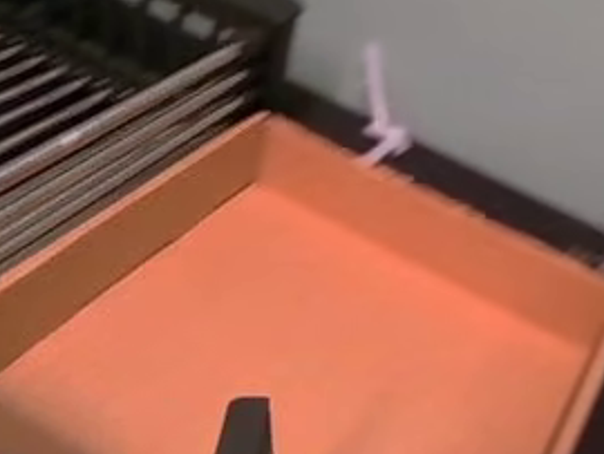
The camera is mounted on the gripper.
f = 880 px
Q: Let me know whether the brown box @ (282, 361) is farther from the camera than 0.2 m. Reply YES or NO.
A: YES
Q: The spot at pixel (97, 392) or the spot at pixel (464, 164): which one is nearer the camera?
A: the spot at pixel (97, 392)
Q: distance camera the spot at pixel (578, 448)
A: ~0.353 m
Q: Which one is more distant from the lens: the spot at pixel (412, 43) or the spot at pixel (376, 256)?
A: the spot at pixel (412, 43)
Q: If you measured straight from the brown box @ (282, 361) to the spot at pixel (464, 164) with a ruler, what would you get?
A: ~0.196 m
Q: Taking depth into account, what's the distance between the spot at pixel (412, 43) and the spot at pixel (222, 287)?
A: ~0.195 m
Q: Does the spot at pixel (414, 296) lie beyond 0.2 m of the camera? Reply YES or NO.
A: YES
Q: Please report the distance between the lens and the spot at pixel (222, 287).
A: ~0.396 m
